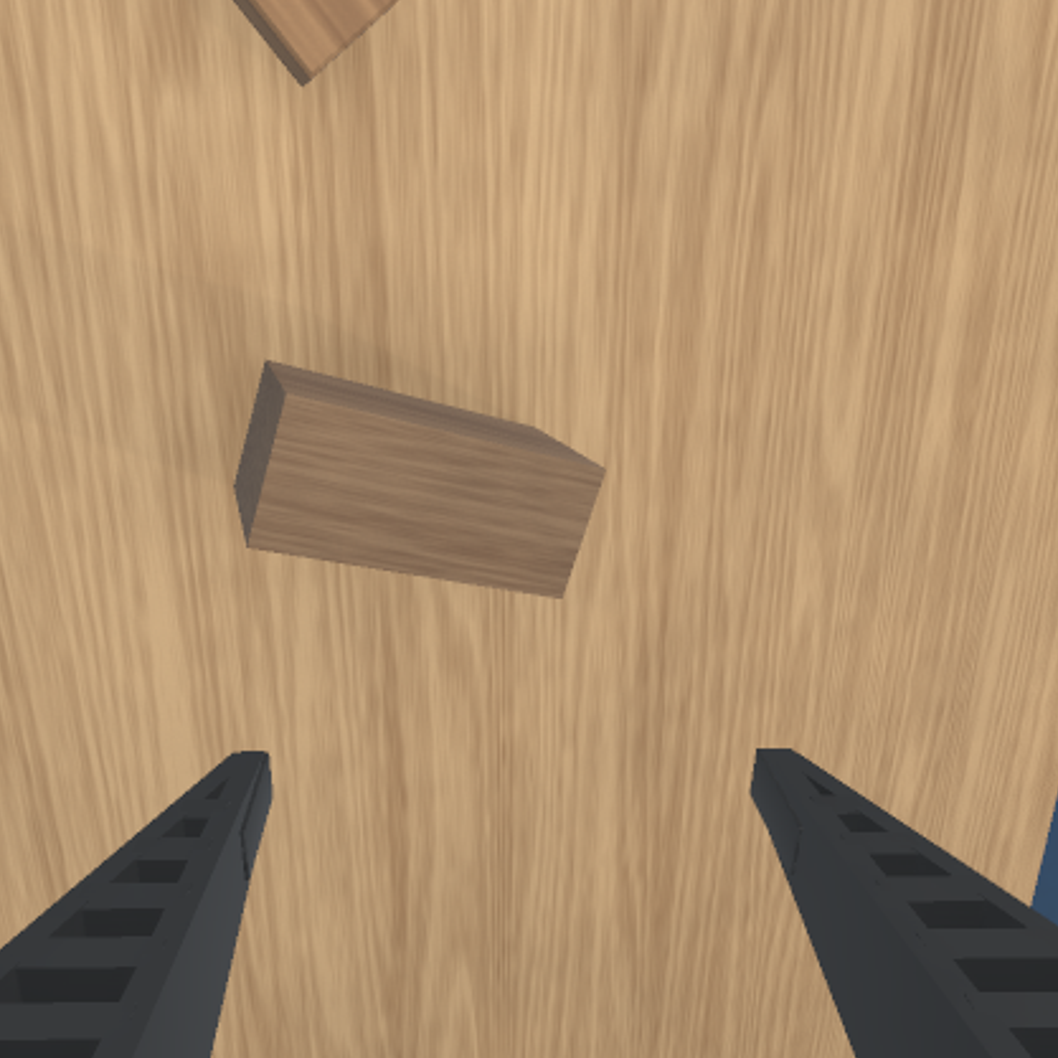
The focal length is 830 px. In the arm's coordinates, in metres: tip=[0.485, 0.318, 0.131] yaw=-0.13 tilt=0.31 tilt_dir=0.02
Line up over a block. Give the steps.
Block: pixel (409, 485)
Where the gripper would land: (363, 524)
Offset right in the picture ≈ 0.002 m
Offset up in the picture ≈ 0.024 m
Picture right, in the arm's axes = (cos(yaw), sin(yaw)) = (cos(-0.13), sin(-0.13)) = (0.992, -0.130)
Picture up, in the arm's axes = (-sin(yaw), cos(yaw)) = (0.130, 0.992)
Move = offset right · picture right + offset up · picture up = 0.002 · (0.992, -0.130) + 0.024 · (0.130, 0.992) = (0.005, 0.024) m
Target = tip + move = (0.485, 0.318) + (0.005, 0.024) = (0.490, 0.342) m
Distance to move = √(0.005² + 0.024²) = 0.025 m
Lined up already (within 0.02 m)? 0.025 ≥ 0.02, so no
